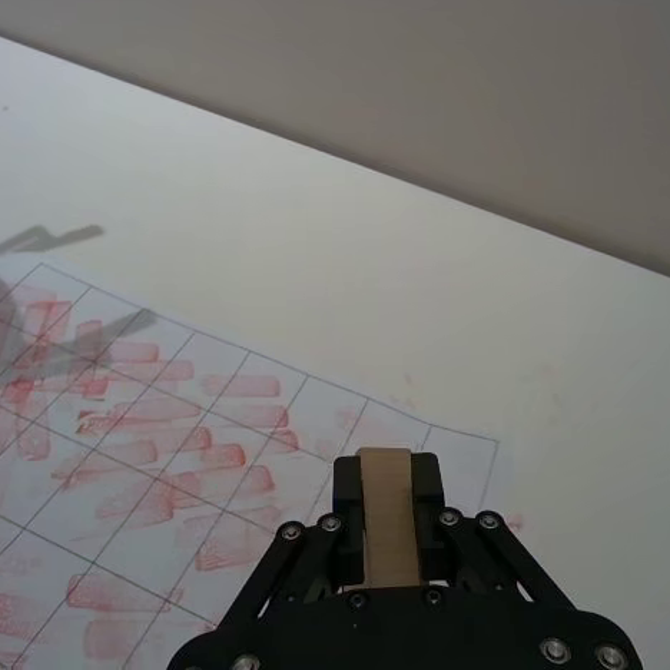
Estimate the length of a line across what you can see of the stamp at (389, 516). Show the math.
Physical size ≈ 1.3 cm
Endpoints: (365, 517), (412, 516)
Apparent size = √((412 − 365)² + (517 − 516)²) = 47 px
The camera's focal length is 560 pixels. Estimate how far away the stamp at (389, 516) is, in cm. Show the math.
Distance from the camera = focal length × physical size / apparent size = 560 × 1.3 / 47 = 15.5 cm
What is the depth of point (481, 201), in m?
0.407
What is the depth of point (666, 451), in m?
0.275
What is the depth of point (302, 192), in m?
0.366
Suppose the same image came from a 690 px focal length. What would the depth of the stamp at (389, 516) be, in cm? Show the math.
Distance from the camera = focal length × physical size / apparent size = 690 × 1.3 / 47 = 19.1 cm
